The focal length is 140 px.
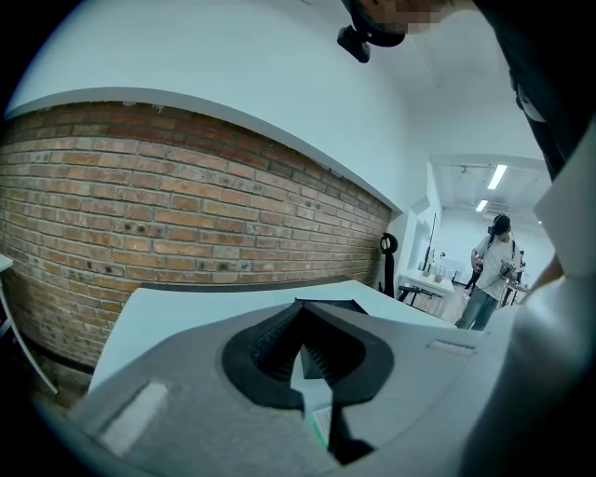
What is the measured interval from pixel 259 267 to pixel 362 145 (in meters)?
0.90

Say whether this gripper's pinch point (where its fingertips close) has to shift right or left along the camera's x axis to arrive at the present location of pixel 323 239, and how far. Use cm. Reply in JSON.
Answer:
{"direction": "right", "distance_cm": 14.4}

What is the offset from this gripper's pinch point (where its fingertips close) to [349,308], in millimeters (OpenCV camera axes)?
(178, 212, 351)

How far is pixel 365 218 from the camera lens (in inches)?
41.95

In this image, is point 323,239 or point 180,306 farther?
point 323,239

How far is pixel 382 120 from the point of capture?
814 millimetres

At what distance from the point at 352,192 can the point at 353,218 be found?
0.611 feet

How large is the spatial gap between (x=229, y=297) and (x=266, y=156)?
60.4 cm

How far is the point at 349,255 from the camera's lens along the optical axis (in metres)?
1.03

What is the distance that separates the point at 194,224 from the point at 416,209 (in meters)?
1.88

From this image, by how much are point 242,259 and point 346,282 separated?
66.7 cm

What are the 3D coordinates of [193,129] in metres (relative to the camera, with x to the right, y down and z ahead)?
(-0.399, -0.402, 0.381)

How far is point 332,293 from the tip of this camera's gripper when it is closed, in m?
0.65

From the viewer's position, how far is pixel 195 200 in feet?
1.47

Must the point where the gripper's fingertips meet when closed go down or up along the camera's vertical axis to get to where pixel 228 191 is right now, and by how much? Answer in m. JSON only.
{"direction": "up", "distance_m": 0.230}

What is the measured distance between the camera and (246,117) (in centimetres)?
38.9

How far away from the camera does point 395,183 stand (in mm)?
1025

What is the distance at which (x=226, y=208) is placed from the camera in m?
0.52

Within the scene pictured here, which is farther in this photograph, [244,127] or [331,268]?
[331,268]

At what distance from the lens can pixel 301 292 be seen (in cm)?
65.5

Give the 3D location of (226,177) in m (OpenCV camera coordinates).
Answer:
(-0.283, -0.231, 0.497)

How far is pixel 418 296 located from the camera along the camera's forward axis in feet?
7.68

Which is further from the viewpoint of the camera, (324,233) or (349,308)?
(324,233)

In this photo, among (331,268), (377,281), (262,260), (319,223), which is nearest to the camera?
(262,260)

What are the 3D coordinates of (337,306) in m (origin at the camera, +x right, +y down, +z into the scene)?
(0.138, 0.250, 0.459)

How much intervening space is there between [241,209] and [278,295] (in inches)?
15.89

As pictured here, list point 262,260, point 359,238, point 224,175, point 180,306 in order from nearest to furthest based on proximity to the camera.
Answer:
point 180,306
point 224,175
point 262,260
point 359,238
